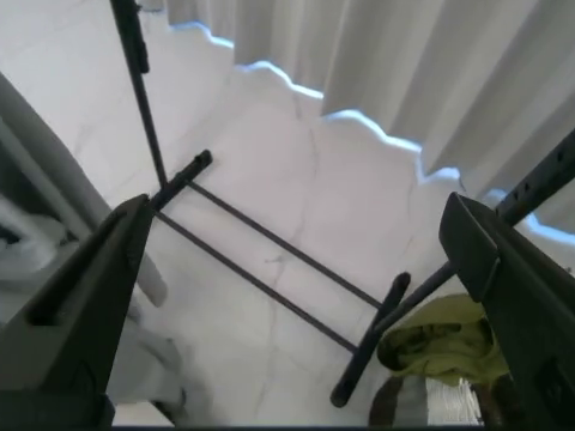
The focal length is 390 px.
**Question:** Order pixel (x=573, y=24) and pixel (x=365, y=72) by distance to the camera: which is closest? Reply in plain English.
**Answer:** In the depth comparison of pixel (x=573, y=24) and pixel (x=365, y=72), the closer one is pixel (x=573, y=24).

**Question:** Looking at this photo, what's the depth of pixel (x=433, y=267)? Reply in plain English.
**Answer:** In this image, the depth of pixel (x=433, y=267) is roughly 45.1 inches.

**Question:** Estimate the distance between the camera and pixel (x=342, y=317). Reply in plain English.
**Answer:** From the look of it, pixel (x=342, y=317) is 40.8 inches from the camera.

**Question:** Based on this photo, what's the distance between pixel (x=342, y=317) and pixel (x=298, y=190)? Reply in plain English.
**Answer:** The 3D distance between pixel (x=342, y=317) and pixel (x=298, y=190) comes to 16.5 inches.

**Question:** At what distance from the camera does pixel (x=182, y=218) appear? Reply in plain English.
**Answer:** Relative to the camera, pixel (x=182, y=218) sits at a depth of 44.9 inches.

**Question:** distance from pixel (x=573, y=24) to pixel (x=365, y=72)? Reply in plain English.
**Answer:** The real-world distance between pixel (x=573, y=24) and pixel (x=365, y=72) is approximately 21.9 inches.

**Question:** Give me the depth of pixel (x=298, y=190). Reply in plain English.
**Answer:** Along the camera's viewing axis, pixel (x=298, y=190) is 48.7 inches out.

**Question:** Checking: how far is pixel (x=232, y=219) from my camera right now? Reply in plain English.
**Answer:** In camera coordinates, pixel (x=232, y=219) has a depth of 45.6 inches.

